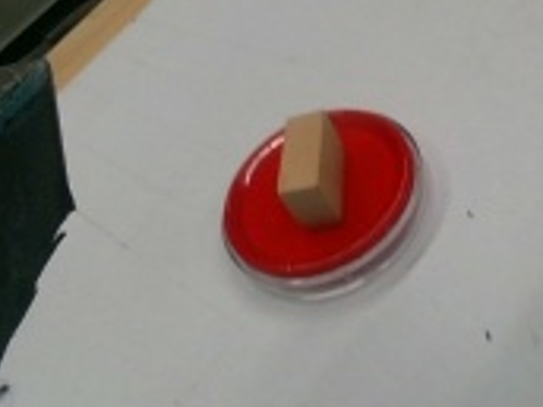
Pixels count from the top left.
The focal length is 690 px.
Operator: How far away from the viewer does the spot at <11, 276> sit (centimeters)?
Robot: ~9.0 centimeters.
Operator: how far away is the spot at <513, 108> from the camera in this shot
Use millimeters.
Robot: ~254 millimeters.
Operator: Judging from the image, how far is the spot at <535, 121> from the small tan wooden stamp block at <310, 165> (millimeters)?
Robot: ~86 millimeters.
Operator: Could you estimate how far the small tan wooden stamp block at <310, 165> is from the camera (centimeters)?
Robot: ~23.0 centimeters.
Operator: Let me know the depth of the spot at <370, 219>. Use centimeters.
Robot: ~23.5 centimeters.
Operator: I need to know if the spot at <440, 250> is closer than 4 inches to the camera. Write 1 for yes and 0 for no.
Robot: 0
